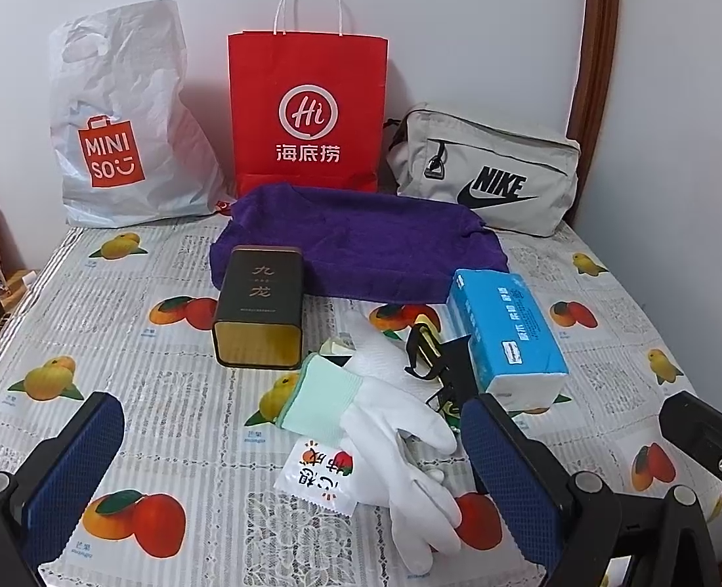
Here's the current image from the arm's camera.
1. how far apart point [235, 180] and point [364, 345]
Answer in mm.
452 mm
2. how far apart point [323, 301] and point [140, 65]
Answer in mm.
373 mm
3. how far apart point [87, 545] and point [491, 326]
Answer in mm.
400 mm
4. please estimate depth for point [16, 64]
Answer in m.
0.44 m
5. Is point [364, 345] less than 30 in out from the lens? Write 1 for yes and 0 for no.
1
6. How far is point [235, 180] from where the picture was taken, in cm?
65 cm
